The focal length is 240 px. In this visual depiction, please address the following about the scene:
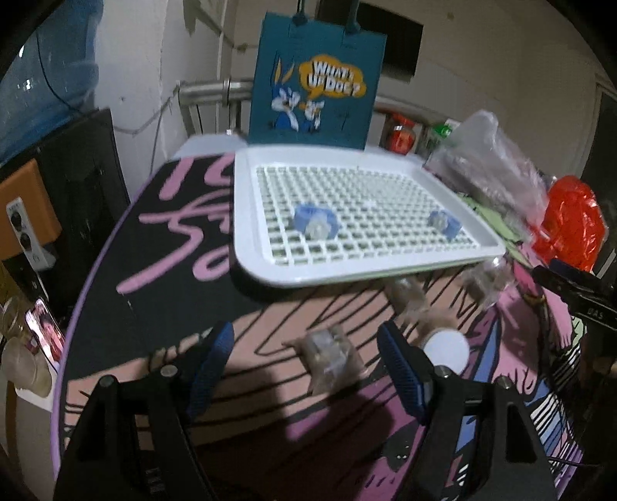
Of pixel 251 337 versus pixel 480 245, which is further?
pixel 480 245

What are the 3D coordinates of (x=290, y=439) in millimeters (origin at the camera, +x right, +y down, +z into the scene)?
(-8, 100, 104)

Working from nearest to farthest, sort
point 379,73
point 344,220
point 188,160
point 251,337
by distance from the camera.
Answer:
point 251,337 → point 344,220 → point 188,160 → point 379,73

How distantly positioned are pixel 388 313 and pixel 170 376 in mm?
160

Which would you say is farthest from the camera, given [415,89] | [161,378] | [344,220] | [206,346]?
[415,89]

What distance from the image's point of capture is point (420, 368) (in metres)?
0.074

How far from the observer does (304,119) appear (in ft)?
1.399

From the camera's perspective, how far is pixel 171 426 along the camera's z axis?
0.045 metres

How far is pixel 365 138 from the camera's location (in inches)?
18.29

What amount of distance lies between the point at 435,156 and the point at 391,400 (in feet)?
1.720

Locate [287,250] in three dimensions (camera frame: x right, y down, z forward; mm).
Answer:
(-15, -8, 197)

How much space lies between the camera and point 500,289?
195 millimetres

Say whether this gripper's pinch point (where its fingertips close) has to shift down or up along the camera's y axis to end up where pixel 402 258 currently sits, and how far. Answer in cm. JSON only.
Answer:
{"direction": "up", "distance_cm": 3.6}

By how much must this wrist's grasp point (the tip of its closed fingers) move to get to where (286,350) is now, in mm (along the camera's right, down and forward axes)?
(-12, 24, 15)

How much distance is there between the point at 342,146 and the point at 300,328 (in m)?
0.438

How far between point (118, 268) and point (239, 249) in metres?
0.127

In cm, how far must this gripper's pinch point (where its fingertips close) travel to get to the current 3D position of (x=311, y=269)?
3.6

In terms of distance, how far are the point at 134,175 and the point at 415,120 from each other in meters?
0.728

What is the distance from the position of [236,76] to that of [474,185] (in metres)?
1.473

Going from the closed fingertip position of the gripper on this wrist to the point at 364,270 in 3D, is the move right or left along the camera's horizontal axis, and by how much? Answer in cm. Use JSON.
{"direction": "right", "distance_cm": 4.0}

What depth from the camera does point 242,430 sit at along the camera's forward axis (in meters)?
0.104

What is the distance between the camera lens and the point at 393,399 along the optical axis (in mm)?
126

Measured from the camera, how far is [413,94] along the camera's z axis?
53.03 inches

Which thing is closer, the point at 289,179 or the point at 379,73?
the point at 289,179

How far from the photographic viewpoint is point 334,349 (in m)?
0.130

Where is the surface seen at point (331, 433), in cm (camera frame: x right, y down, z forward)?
(1.5, 9.9, 10.9)

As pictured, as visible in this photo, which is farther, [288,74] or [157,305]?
[288,74]
